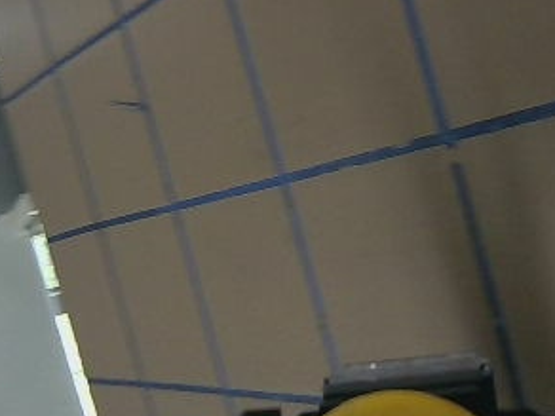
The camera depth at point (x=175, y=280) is 115.2 centimetres.
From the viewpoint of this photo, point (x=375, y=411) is 13.9 centimetres away.
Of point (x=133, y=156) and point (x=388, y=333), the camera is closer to point (x=388, y=333).
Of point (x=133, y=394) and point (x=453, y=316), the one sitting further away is point (x=133, y=394).
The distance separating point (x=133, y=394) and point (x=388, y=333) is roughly 63.7 centimetres.
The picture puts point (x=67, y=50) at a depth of 123.4 centimetres.
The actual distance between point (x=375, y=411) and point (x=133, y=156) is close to 104.0 centimetres.
